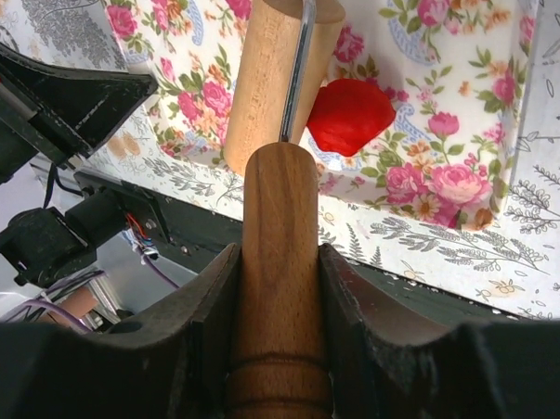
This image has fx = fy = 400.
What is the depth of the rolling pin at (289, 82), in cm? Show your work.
True span ~ 3.7 cm
Edges: (239, 72), (319, 88)
Span in the image = sqrt((319 - 239)**2 + (88 - 72)**2) = 82 px
Depth = focal length * true span / span in the image = 400 * 3.7 / 82 = 18.0 cm
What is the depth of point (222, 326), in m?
0.106
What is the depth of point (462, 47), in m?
0.186
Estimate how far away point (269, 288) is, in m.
0.114
